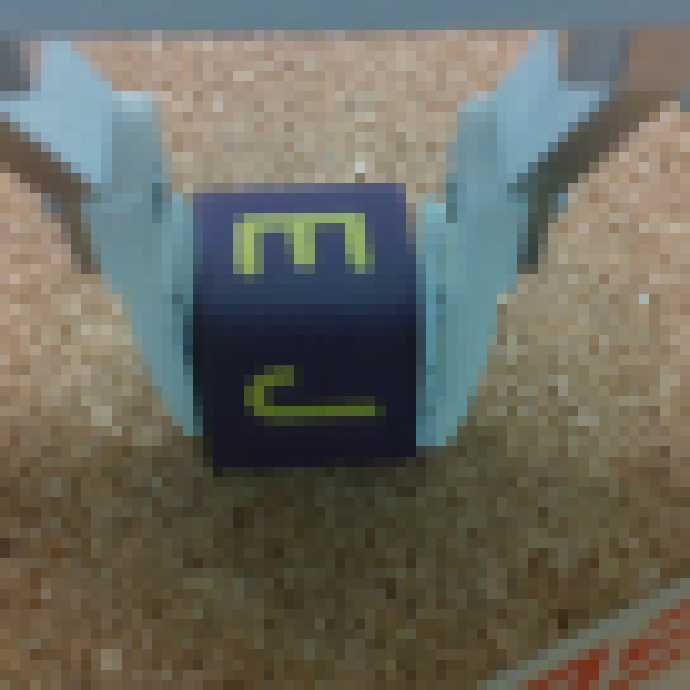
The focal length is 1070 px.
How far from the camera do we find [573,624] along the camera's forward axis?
0.506 feet

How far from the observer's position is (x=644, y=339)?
0.194 metres

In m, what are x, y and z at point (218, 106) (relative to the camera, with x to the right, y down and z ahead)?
(-0.029, -0.054, 0.244)

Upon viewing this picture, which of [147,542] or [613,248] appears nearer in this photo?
[147,542]

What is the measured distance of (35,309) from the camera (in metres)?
0.198

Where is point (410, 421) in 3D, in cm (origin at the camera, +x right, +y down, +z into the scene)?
(1.2, 1.4, 18.9)

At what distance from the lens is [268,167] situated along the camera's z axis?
0.754 ft

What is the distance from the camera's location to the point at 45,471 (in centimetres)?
17.2

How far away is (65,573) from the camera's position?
16.0 centimetres

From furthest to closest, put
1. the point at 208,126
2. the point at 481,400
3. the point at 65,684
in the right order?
the point at 208,126 → the point at 481,400 → the point at 65,684

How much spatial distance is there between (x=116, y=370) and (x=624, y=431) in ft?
0.288

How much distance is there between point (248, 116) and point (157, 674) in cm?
13.5

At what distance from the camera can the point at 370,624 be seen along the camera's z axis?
0.154 metres

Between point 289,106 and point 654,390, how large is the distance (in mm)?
109

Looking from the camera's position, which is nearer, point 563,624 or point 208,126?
point 563,624

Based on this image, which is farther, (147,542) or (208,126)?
(208,126)

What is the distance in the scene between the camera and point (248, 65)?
0.256 meters

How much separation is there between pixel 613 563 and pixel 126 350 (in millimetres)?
91

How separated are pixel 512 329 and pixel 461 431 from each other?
0.086ft

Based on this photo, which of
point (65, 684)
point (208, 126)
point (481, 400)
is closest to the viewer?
point (65, 684)

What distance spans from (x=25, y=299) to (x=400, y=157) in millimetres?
85

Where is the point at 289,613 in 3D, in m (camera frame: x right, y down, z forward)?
(-0.008, 0.039, 0.155)

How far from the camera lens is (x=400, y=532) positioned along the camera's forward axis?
165mm
